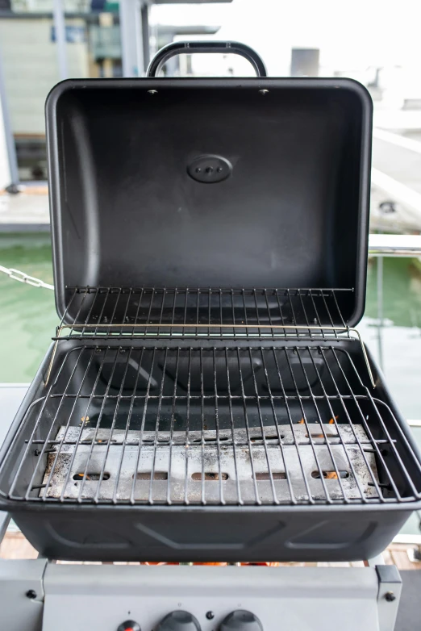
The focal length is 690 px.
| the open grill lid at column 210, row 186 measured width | 0.45 meters |
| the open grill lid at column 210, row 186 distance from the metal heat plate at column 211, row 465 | 0.40 meters |
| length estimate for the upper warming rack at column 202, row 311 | 0.40 meters |
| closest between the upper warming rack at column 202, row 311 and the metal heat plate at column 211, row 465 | the metal heat plate |
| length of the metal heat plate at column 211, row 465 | 0.38 meters |
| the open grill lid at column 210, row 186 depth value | 0.98 meters |
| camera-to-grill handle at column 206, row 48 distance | 0.92 meters |
